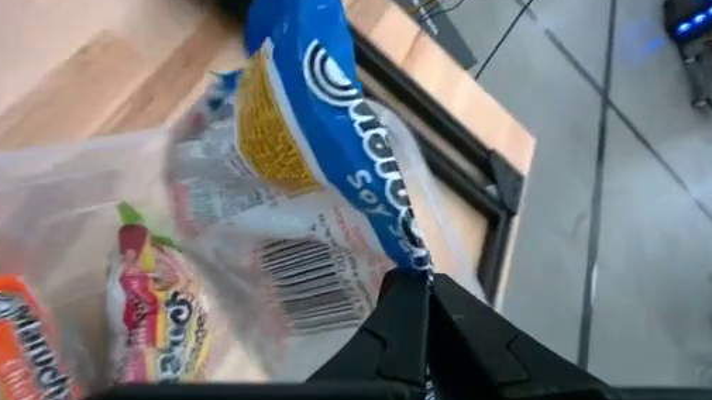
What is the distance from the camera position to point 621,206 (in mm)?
2533

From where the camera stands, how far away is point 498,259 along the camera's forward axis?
1.654 feet

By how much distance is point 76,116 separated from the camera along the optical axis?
32.9 centimetres

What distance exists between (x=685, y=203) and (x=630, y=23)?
152.0 centimetres

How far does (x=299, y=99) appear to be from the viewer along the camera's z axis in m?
0.110

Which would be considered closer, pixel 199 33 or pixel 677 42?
pixel 199 33

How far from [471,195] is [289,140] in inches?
16.93

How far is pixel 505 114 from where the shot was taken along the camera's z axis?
0.621 meters

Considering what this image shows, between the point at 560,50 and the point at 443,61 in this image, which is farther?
the point at 560,50

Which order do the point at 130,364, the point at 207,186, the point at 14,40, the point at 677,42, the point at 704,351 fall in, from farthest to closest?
1. the point at 677,42
2. the point at 704,351
3. the point at 14,40
4. the point at 130,364
5. the point at 207,186

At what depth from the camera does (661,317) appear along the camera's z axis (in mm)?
2397

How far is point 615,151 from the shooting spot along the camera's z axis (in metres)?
2.715

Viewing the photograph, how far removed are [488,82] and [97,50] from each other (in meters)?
2.069

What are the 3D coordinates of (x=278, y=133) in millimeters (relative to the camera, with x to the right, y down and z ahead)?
(-19, -17, 118)

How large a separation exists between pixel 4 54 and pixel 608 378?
2.322 meters

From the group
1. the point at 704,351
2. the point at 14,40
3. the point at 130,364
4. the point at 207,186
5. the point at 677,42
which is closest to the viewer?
the point at 207,186

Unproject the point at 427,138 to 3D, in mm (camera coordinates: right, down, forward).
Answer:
(79, -66, 497)

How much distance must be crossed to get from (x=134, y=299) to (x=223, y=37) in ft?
0.889

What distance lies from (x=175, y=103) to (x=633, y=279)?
2.621 m

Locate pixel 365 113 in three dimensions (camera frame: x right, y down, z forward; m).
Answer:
(0.003, -0.020, 0.108)

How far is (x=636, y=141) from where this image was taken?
2.921 meters

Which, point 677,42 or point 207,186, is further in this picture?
point 677,42

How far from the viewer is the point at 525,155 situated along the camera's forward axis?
0.613 metres
